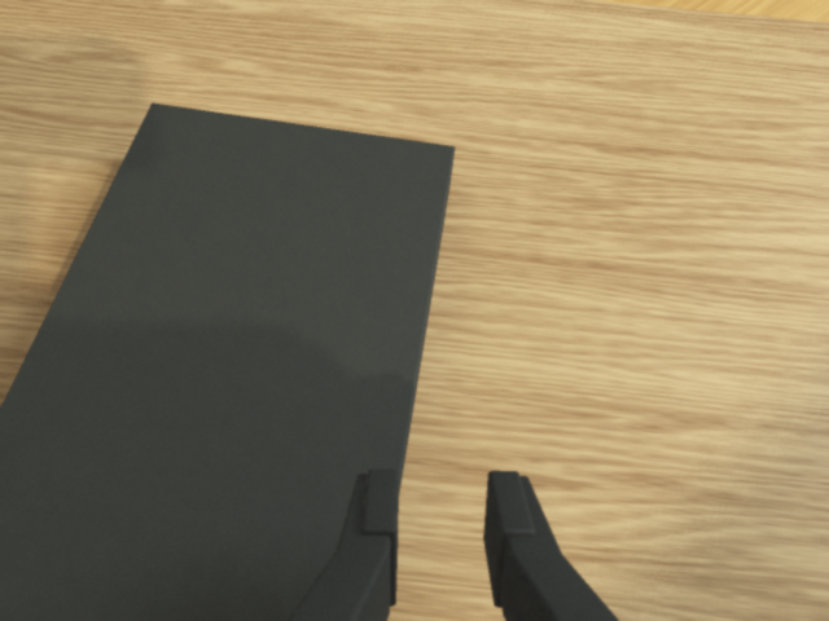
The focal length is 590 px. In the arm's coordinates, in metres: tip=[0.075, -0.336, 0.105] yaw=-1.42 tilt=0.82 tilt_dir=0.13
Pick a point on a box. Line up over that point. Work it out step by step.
Box: at (219, 370)
Going straight down, the gripper lands at: (427, 535)
Offset right in the image ≈ -0.063 m
Offset up in the image ≈ 0.042 m
Image right, in the arm's axes = (cos(yaw), sin(yaw)) = (cos(-1.42), sin(-1.42)) = (0.150, -0.989)
Image up, in the arm's axes = (-sin(yaw), cos(yaw)) = (0.989, 0.150)
Move = offset right · image right + offset up · image up = -0.063 · (0.150, -0.989) + 0.042 · (0.989, 0.150) = (0.032, 0.069) m
New position = tip + move = (0.075, -0.336) + (0.032, 0.069) = (0.107, -0.267) m
Distance to move = √(0.032² + 0.069²) = 0.076 m
Already lined up (within 0.02 m)? 0.076 ≥ 0.02, so no
